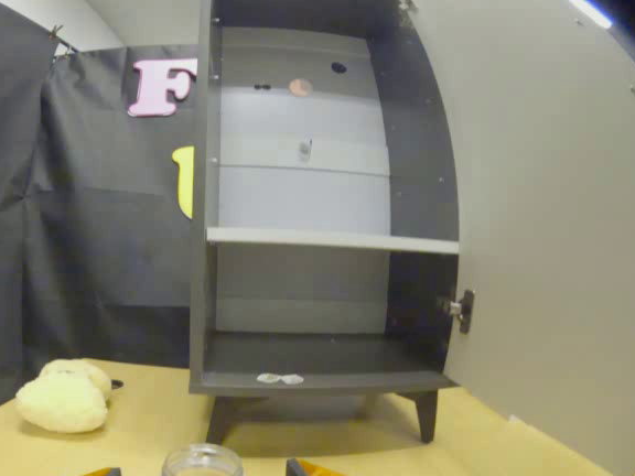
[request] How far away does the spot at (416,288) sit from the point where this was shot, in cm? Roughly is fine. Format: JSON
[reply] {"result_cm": 68}
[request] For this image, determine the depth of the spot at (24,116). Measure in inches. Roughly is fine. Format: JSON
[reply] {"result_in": 37}
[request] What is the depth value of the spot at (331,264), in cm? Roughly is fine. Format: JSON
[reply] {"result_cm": 80}
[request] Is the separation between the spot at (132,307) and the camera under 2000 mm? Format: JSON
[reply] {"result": true}
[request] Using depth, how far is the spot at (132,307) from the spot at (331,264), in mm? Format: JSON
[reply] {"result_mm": 706}
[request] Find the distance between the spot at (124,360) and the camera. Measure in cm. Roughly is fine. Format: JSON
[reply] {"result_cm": 101}
